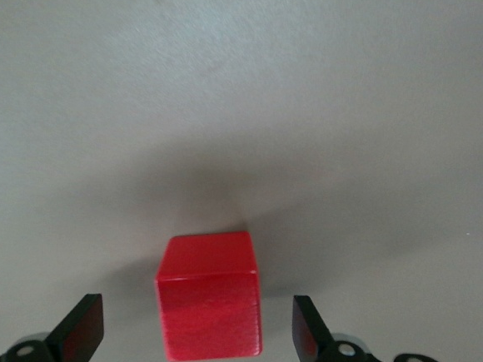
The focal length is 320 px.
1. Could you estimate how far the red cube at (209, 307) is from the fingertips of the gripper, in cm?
3.0 centimeters
